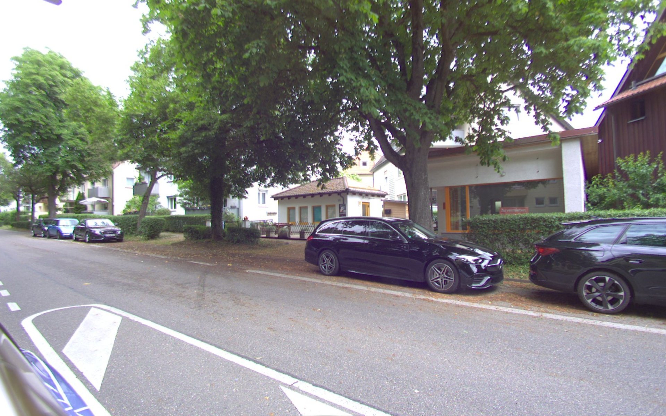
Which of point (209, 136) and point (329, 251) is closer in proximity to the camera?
point (329, 251)

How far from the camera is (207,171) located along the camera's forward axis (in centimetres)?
1466

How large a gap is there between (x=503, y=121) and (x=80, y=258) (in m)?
14.7

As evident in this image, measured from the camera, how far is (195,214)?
27.9 meters

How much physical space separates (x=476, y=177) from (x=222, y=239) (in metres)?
11.7

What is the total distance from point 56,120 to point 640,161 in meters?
40.0

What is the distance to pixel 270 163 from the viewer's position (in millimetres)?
19741

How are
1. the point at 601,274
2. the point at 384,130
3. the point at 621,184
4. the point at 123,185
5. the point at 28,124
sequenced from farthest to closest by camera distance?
the point at 123,185
the point at 28,124
the point at 621,184
the point at 384,130
the point at 601,274

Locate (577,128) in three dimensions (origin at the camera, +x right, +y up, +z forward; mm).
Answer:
(8303, 2543, 11502)

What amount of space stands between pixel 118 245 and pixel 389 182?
23545 millimetres

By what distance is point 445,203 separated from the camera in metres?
16.4

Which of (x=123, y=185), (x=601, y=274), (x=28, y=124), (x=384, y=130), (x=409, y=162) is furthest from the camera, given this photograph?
(x=123, y=185)

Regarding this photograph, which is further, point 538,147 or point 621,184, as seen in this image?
point 621,184

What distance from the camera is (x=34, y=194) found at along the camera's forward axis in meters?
40.4

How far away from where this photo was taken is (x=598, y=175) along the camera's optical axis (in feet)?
51.3

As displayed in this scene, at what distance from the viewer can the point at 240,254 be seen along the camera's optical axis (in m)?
13.7

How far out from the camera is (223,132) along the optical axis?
13.0m

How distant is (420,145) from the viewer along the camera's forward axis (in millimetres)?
8775

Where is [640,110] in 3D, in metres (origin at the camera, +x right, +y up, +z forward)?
(11.91, 3.57, 13.20)

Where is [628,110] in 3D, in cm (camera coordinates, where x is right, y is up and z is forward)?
(1159, 360, 1335)

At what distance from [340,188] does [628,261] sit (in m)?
16.6

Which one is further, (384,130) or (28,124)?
(28,124)

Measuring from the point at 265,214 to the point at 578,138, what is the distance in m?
22.1
